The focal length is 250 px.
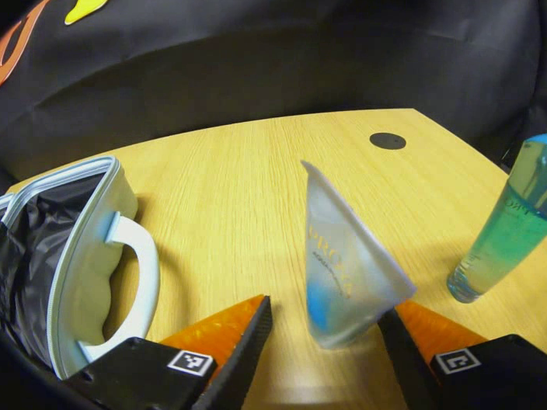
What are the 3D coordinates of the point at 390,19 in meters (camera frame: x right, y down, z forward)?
(0.169, -0.354, 0.261)

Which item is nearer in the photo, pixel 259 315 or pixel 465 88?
pixel 259 315

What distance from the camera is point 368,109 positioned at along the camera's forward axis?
0.41m

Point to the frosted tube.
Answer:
(343, 266)

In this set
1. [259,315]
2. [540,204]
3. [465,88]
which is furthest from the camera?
[465,88]

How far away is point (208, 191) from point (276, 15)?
316 millimetres

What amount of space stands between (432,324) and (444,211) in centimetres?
16.5

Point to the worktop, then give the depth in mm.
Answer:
(238,177), 283 mm

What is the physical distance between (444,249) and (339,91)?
1.144 ft

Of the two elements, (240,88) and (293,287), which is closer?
(293,287)

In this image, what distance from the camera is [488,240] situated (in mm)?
97

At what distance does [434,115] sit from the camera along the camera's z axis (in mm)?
397

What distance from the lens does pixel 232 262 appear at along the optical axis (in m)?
0.20

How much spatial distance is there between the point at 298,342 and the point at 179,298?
0.10m

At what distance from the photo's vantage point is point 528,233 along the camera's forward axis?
0.07 meters

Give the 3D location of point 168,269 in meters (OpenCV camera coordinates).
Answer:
(-0.096, 0.064, 0.201)

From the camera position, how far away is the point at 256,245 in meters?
0.20

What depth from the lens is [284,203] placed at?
0.24 m

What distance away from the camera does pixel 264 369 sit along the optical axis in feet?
0.42
